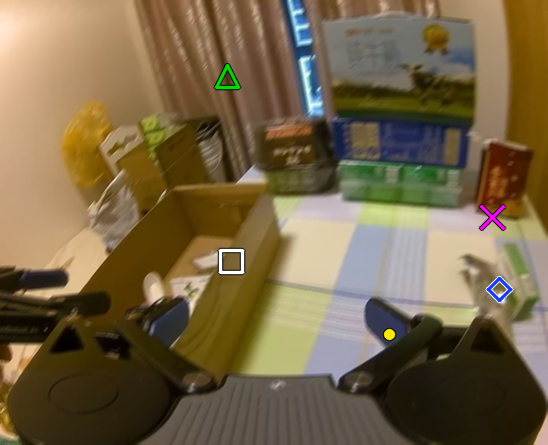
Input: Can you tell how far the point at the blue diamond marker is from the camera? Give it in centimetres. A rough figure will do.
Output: About 27 centimetres.
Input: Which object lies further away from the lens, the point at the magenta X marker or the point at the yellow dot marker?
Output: The point at the magenta X marker.
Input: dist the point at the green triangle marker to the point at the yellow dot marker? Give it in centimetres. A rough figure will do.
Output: About 173 centimetres.
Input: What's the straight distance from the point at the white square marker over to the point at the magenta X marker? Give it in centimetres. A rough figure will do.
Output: About 53 centimetres.
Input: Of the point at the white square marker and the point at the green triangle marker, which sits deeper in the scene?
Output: The point at the green triangle marker.
